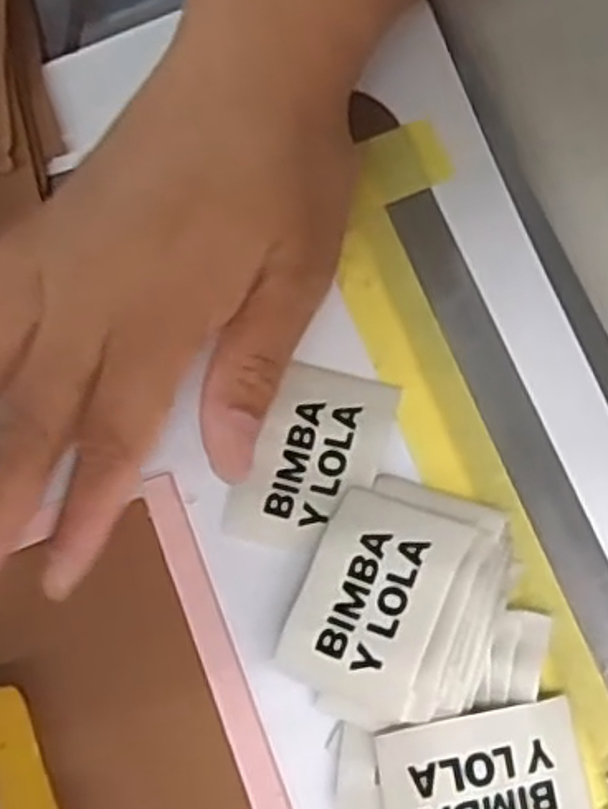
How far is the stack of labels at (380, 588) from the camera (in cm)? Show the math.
Opposite edges: (452, 496), (370, 730)
True size ≈ 7.0 cm
Apparent size = √((452 − 370)² + (730 − 496)²) = 248 px
Focal length ≈ 920 px
Distance = focal length × true size ÷ apparent size = 920 × 7.0 ÷ 248 = 26.0 cm
